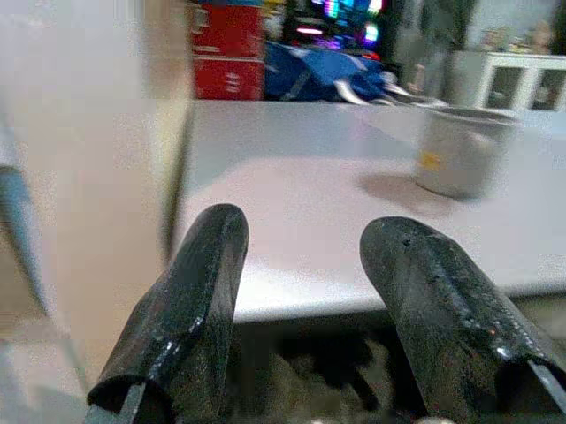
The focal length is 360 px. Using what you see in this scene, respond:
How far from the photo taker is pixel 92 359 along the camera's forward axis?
0.37 m

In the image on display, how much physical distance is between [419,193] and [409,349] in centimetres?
31.9

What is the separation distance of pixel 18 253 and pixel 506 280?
38.1 cm

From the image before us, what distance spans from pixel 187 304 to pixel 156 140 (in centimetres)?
24.5

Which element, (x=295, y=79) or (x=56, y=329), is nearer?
(x=56, y=329)

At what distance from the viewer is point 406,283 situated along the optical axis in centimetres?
7.7

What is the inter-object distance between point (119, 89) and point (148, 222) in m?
0.11

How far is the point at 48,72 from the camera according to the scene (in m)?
0.24

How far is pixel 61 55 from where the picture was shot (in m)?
0.24

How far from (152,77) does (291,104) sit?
0.61 meters

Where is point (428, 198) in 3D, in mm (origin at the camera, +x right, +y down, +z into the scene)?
(147, -9, 361)

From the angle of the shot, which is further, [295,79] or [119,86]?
[295,79]

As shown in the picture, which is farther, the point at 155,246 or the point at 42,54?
the point at 155,246

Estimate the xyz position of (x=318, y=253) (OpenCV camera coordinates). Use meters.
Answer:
(0.026, 0.034, 0.260)

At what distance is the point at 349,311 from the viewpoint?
21.6 cm

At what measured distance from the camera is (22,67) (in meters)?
0.24

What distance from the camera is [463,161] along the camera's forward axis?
13.94 inches

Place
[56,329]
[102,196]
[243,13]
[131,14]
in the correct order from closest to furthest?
[131,14]
[102,196]
[56,329]
[243,13]

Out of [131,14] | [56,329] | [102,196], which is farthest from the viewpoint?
[56,329]

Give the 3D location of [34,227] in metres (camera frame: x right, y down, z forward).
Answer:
(-0.206, 0.017, 0.298)

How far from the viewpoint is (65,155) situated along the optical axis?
0.885ft

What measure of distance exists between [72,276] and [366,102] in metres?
0.84

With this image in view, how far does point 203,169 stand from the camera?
16.54 inches
